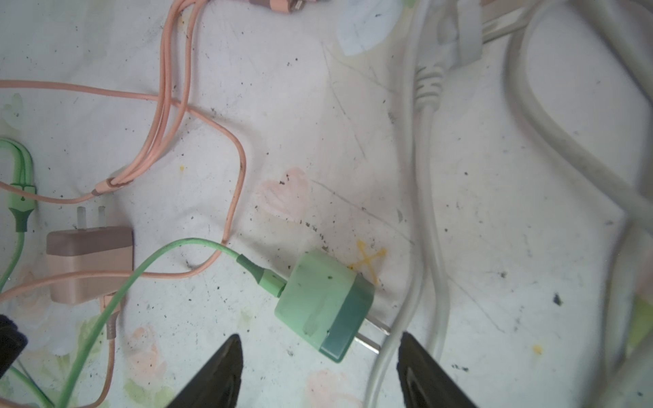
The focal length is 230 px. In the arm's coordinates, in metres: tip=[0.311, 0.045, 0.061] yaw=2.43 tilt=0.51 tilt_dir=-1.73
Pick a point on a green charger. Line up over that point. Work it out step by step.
Green charger: at (327, 295)
Going straight down, the gripper lands at: (332, 315)
Error right in the image ~ -0.003 m
Error up in the image ~ 0.011 m
Image right, in the arm's axes = (cos(yaw), sin(yaw)) = (cos(2.43), sin(2.43)) = (-0.757, 0.653)
Image up, in the arm's axes = (-sin(yaw), cos(yaw)) = (-0.653, -0.757)
Move = error right * image right + error up * image up = -0.003 * (-0.757, 0.653) + 0.011 * (-0.653, -0.757) = (-0.005, -0.010) m
New position = tip + move = (0.311, 0.045) + (-0.005, -0.010) = (0.306, 0.035) m
Distance to move = sqrt((-0.005)**2 + (-0.010)**2) = 0.011 m
Already lined up (within 0.02 m)? 0.011 < 0.02, so yes
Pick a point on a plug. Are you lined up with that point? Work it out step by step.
Plug: at (85, 248)
Going straight down, the gripper lands at: (332, 315)
Error right in the image ~ -0.165 m
Error up in the image ~ 0.029 m
Image right, in the arm's axes = (cos(yaw), sin(yaw)) = (cos(2.43), sin(2.43)) = (-0.757, 0.653)
Image up, in the arm's axes = (-sin(yaw), cos(yaw)) = (-0.653, -0.757)
Move = error right * image right + error up * image up = -0.165 * (-0.757, 0.653) + 0.029 * (-0.653, -0.757) = (0.106, -0.130) m
New position = tip + move = (0.311, 0.045) + (0.106, -0.130) = (0.417, -0.085) m
Distance to move = sqrt(0.106**2 + (-0.130)**2) = 0.168 m
Lined up (within 0.02 m)? 0.168 >= 0.02, so no
